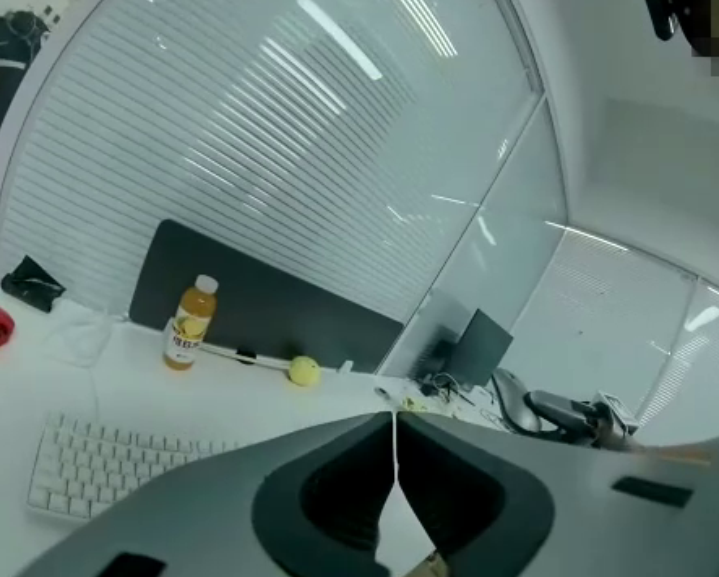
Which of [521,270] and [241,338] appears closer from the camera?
[241,338]

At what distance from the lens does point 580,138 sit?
122.2 centimetres

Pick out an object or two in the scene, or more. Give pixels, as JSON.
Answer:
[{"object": "keyboard", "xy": [107, 464]}]

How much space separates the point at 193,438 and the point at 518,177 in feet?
4.846

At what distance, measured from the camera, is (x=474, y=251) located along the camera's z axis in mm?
1027

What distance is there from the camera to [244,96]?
40.8cm

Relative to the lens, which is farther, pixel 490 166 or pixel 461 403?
pixel 461 403

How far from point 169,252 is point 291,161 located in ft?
1.038

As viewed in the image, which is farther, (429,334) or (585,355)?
(585,355)

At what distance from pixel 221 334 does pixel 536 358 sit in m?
2.027

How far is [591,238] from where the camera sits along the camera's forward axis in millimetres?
1525

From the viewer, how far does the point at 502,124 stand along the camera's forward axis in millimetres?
804

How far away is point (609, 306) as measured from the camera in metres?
1.302

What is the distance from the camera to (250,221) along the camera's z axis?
52.2 cm

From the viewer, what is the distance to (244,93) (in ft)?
1.327

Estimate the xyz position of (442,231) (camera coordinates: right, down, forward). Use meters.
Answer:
(0.302, -0.213, 0.858)

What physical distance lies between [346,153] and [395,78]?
10.20 inches

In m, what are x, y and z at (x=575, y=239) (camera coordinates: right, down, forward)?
(1.849, -0.439, 1.620)
